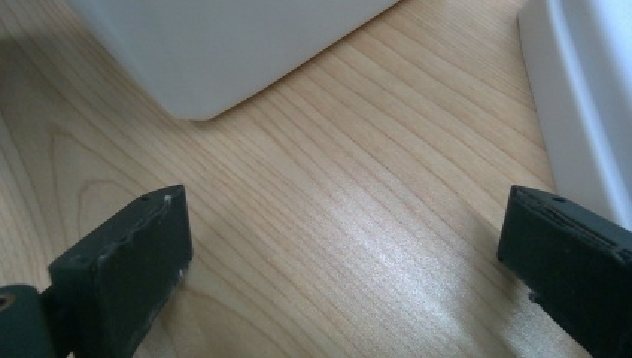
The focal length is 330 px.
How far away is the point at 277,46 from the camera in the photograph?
11.4 centimetres

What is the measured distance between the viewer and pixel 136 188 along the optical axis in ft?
0.361

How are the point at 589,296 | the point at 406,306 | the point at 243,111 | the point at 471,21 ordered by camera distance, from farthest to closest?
the point at 471,21
the point at 243,111
the point at 406,306
the point at 589,296

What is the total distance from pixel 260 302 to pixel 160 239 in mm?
36

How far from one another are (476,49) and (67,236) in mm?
169

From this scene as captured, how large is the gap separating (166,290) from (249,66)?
7.6 centimetres

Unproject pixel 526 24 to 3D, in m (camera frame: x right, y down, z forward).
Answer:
(0.090, -0.065, 0.136)

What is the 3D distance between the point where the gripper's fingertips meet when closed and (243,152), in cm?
3.8

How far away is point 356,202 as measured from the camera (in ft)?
0.352

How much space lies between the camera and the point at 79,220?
10.5 centimetres

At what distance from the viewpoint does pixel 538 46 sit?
4.99 inches

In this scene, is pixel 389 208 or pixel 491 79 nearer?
pixel 389 208

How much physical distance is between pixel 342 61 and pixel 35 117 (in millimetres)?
122

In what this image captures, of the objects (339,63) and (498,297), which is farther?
(339,63)

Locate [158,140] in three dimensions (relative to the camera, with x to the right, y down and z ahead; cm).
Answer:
(-5.8, -1.4, 11.9)

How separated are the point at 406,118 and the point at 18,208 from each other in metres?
0.138

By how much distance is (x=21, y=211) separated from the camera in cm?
10.7

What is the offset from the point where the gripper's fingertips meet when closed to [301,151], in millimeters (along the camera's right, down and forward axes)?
(-14, -16, 4)

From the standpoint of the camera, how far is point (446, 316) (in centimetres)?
9.2

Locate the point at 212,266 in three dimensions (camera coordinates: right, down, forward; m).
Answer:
(-0.031, 0.027, 0.098)

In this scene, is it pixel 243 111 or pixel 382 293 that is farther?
pixel 243 111

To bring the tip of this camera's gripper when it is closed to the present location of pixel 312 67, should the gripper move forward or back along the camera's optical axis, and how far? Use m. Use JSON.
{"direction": "forward", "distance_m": 0.021}

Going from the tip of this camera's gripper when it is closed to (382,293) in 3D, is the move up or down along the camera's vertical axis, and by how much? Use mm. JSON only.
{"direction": "down", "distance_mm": 27}

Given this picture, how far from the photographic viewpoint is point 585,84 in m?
0.106

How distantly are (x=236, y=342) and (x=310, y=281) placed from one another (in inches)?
1.03

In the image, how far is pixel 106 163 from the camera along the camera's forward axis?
11.5 centimetres

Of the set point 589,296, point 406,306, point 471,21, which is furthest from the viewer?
point 471,21
